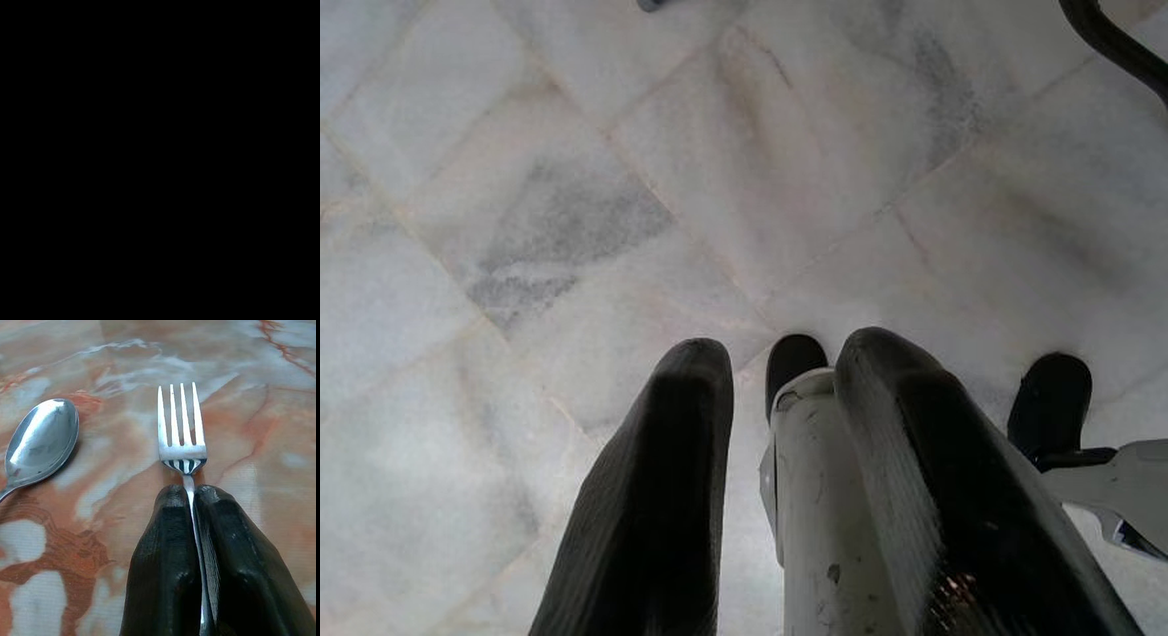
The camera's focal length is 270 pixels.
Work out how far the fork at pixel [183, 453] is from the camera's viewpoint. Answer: 5.4 inches.
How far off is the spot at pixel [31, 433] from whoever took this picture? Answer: 5.5 inches.
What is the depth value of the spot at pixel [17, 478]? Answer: 5.0 inches.
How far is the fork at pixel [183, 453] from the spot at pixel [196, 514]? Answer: 1.9 inches.
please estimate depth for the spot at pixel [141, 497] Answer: 5.0 inches.
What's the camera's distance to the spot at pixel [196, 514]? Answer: 3.8 inches.
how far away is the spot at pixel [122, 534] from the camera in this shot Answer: 4.5 inches.
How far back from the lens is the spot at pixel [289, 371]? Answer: 7.6 inches.
